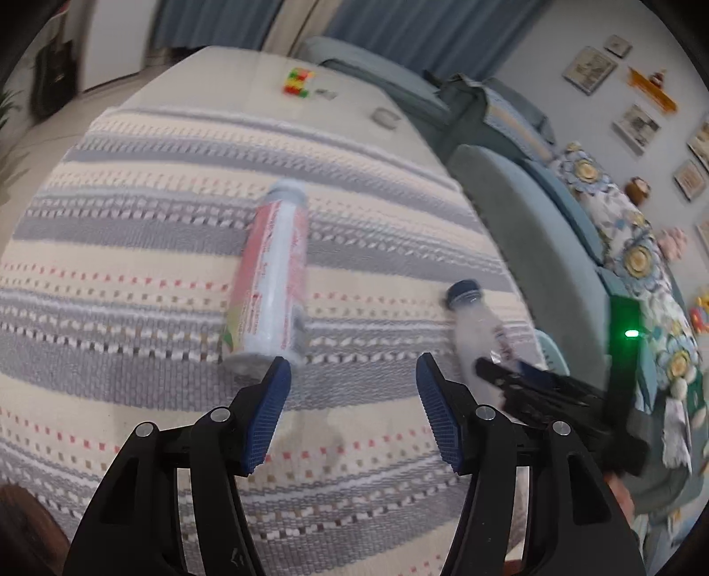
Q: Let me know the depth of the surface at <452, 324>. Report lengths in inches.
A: It's 11.2in away.
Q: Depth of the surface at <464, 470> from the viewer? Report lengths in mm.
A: That's 61mm.
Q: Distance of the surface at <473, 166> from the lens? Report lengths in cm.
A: Its depth is about 103.2cm.
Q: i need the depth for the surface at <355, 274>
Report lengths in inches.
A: Estimated at 10.2in.
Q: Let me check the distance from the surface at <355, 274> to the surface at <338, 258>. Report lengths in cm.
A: roughly 2.2cm
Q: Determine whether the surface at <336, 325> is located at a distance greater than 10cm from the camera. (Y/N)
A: Y.
